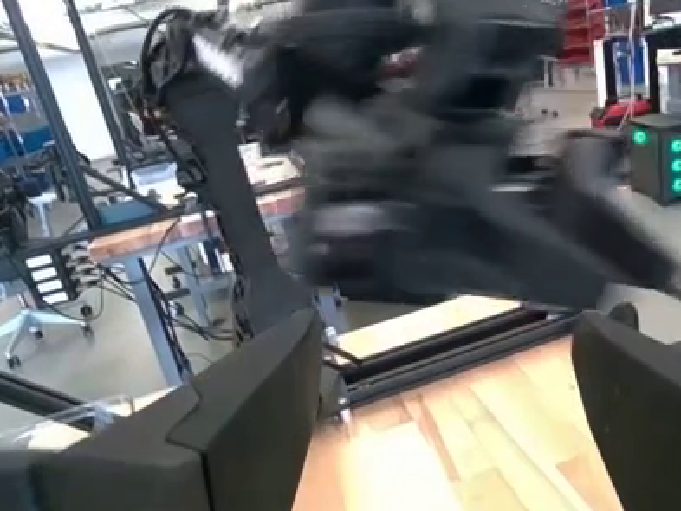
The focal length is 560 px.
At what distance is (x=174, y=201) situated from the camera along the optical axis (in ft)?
6.44

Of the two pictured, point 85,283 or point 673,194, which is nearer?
point 85,283

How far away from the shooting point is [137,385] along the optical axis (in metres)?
2.49

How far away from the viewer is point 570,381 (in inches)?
23.36

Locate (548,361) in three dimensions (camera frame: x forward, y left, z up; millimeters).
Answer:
(642, -247, -125)

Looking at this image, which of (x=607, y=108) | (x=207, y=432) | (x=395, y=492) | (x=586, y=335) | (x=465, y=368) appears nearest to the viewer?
(x=207, y=432)

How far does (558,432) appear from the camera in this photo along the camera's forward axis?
0.53 m

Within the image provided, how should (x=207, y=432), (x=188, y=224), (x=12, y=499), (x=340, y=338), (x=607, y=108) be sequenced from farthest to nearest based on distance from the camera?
1. (x=607, y=108)
2. (x=188, y=224)
3. (x=340, y=338)
4. (x=207, y=432)
5. (x=12, y=499)

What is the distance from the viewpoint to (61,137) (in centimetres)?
184.9

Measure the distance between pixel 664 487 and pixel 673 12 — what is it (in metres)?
4.32

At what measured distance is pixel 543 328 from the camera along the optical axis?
0.68 meters

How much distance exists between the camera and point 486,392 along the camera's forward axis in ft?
2.03

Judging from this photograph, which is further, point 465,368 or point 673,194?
point 673,194

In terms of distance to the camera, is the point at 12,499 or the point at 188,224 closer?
the point at 12,499

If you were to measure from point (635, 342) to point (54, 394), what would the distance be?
0.63 meters

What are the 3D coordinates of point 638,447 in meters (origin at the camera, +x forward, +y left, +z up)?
(0.079, -0.044, -0.029)

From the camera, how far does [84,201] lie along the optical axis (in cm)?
190.4

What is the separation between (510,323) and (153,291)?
1.48 metres

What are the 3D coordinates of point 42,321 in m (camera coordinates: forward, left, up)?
(3.406, 1.698, -0.375)

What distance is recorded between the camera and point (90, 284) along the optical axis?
1.93m

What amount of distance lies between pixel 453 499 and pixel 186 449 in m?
0.48

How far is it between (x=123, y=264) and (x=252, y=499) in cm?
190.9

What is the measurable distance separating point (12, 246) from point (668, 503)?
210.3cm
